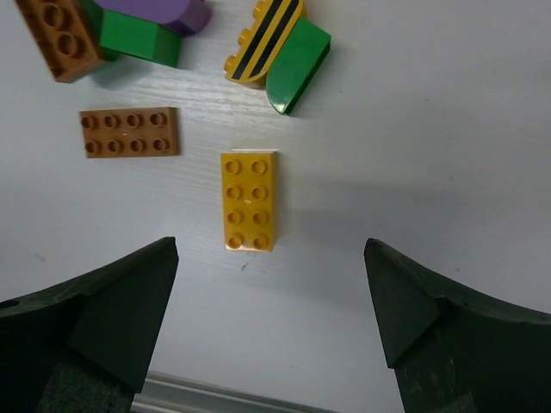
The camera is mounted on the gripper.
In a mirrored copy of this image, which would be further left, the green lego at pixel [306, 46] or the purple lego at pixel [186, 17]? the green lego
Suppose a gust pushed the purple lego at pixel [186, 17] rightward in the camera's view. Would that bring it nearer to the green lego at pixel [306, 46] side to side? yes
